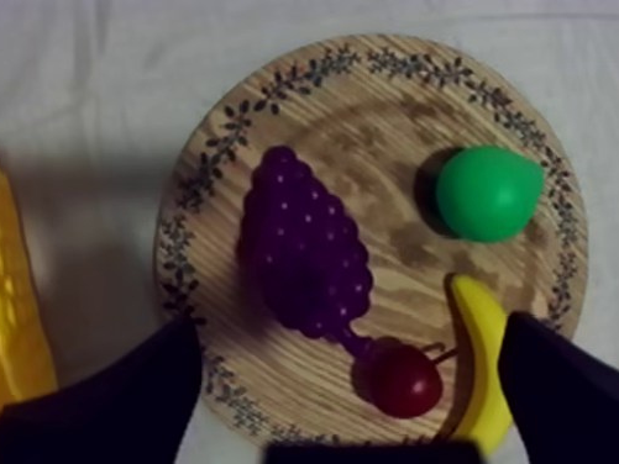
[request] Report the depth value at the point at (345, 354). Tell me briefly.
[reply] Looking through the camera, the point at (345, 354) is about 325 mm away.
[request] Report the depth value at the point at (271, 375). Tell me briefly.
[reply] Looking through the camera, the point at (271, 375) is about 312 mm away.
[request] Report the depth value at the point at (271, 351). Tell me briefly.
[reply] Looking through the camera, the point at (271, 351) is about 315 mm away.
